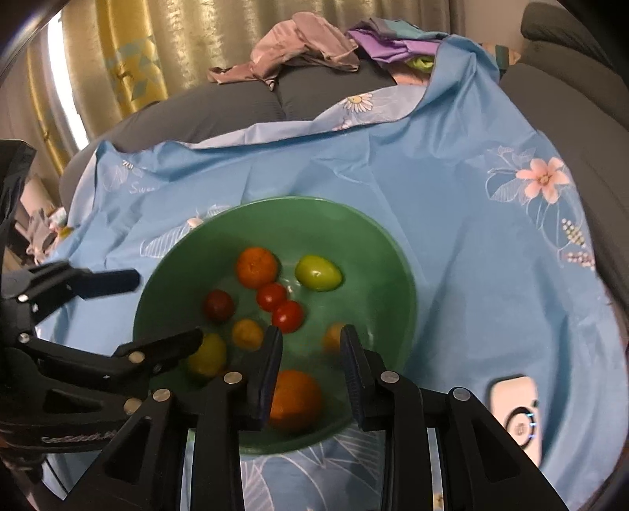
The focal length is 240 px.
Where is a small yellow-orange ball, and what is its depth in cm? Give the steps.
Pixel: (247, 333)
Opposite edges: (244, 350), (250, 318)
Apparent size = sqrt((250 - 244)^2 + (350 - 318)^2) = 33 px
Real size ≈ 2.8 cm
Depth = focal length * real size / apparent size = 240 * 2.8 / 33 = 20.4 cm
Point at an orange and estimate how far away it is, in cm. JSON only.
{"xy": [295, 398], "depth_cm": 13.6}
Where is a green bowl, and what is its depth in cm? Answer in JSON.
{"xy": [374, 244], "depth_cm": 18.0}
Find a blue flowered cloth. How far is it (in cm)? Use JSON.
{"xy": [471, 219], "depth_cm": 28.6}
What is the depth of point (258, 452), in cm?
8.7
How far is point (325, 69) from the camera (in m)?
0.41
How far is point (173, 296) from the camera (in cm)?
19.4
